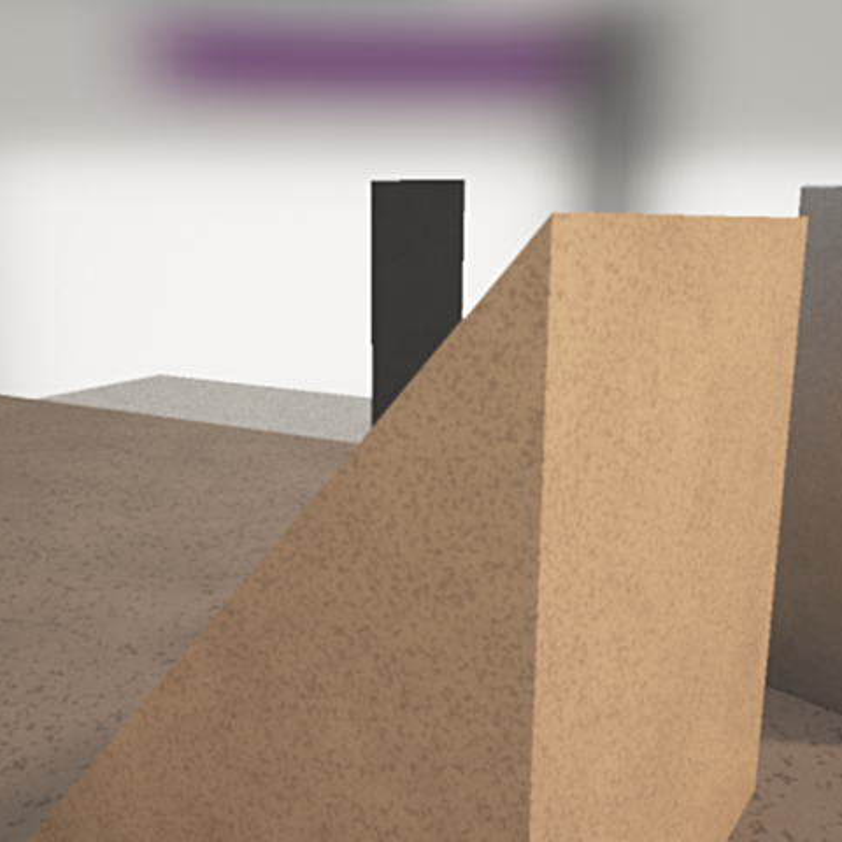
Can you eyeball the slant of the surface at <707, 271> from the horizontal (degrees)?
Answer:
90
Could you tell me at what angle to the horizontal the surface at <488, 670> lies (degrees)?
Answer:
90
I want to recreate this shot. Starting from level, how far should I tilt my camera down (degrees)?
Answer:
12
